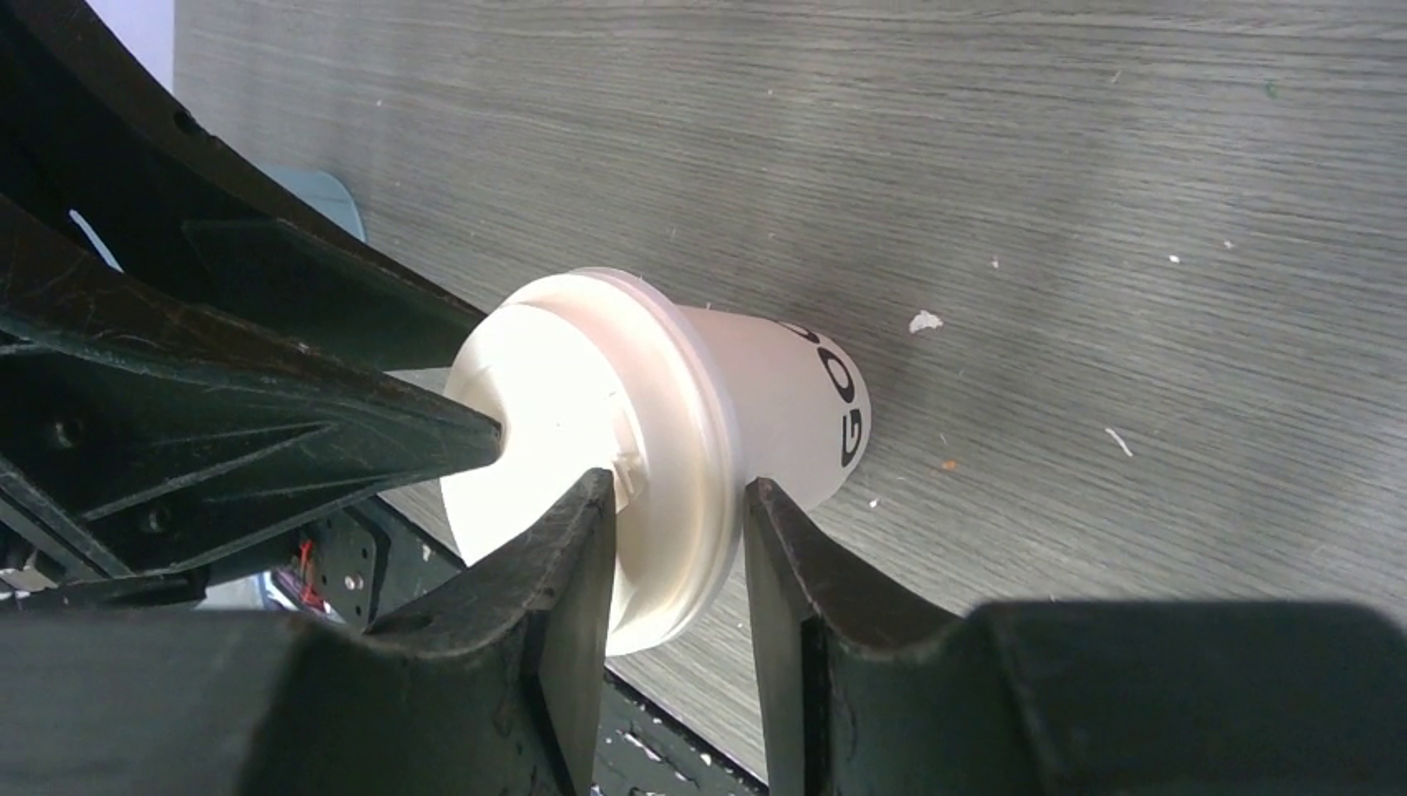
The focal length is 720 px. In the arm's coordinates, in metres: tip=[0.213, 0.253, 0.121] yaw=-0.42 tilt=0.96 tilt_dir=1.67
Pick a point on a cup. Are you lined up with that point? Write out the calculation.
Cup: at (696, 398)
Going straight down, the gripper lands at: (680, 494)
Offset right in the image ~ 0.005 m
Offset up in the image ~ 0.020 m
Image right, in the arm's axes = (cos(yaw), sin(yaw)) = (cos(-0.42), sin(-0.42)) = (0.913, -0.408)
Image up, in the arm's axes = (-sin(yaw), cos(yaw)) = (0.408, 0.913)
Move = offset right * image right + offset up * image up = 0.005 * (0.913, -0.408) + 0.020 * (0.408, 0.913) = (0.013, 0.016) m
New position = tip + move = (0.213, 0.253) + (0.013, 0.016) = (0.226, 0.269) m
Length of the move = sqrt(0.013**2 + 0.016**2) = 0.021 m
Lined up (within 0.02 m)? 0.021 >= 0.02, so no
